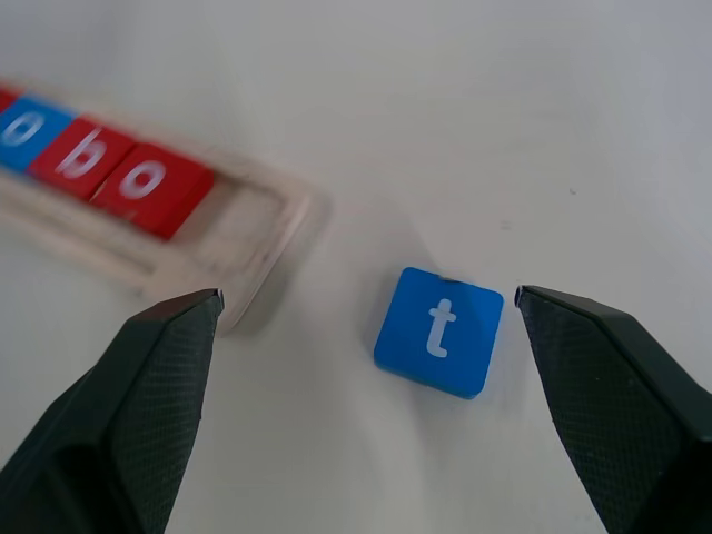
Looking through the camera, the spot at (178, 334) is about 8 cm away.
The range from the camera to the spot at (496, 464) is 12 cm.
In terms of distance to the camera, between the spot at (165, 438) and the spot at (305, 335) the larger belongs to the spot at (305, 335).
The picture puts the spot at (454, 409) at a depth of 13 cm.
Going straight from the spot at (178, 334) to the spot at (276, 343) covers 7 cm.
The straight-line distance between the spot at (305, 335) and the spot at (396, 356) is 3 cm.
